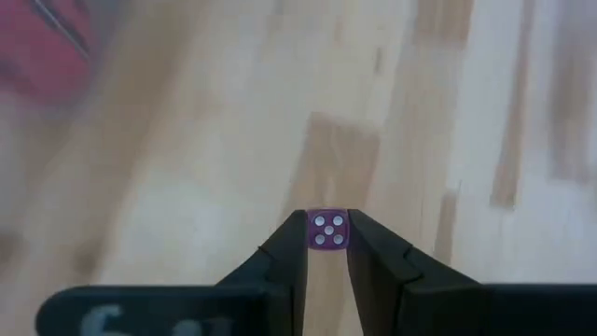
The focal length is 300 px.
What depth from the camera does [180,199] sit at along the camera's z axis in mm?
171

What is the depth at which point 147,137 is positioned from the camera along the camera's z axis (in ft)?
0.584

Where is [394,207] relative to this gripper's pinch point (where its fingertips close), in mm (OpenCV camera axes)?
(44, 2, 66)

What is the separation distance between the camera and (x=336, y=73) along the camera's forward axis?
19.3cm

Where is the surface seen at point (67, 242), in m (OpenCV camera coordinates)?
(-0.127, 0.039, 0.163)

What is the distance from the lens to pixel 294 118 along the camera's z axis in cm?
18.5

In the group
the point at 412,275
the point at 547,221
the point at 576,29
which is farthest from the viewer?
the point at 576,29

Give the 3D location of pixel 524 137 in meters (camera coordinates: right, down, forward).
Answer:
(0.142, -0.021, 0.189)

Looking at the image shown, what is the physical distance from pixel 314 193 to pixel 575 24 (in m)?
0.220

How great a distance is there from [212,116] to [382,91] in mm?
108

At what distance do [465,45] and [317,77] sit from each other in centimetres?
10.4

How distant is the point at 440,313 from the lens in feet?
0.150

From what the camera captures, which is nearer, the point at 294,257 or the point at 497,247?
the point at 294,257

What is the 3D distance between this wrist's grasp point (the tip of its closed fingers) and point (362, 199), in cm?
7.1

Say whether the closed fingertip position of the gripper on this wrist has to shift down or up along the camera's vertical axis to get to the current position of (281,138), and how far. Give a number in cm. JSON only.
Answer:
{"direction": "up", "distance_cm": 3.8}

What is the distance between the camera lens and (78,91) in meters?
0.182

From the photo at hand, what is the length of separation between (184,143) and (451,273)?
0.157m

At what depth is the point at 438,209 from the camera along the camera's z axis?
17.6 centimetres

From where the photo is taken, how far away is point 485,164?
0.603ft

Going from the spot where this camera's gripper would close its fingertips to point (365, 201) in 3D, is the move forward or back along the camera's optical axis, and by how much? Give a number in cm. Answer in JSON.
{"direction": "forward", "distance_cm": 6.6}

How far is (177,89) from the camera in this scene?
186 mm

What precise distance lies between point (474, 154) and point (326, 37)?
11.9cm

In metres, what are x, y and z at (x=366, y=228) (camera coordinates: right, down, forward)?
(0.019, 0.017, 0.088)

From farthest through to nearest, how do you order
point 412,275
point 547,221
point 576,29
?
1. point 576,29
2. point 547,221
3. point 412,275

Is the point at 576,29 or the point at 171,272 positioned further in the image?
the point at 576,29

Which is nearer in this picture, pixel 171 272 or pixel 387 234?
pixel 387 234

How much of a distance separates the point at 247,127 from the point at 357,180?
7.3 centimetres
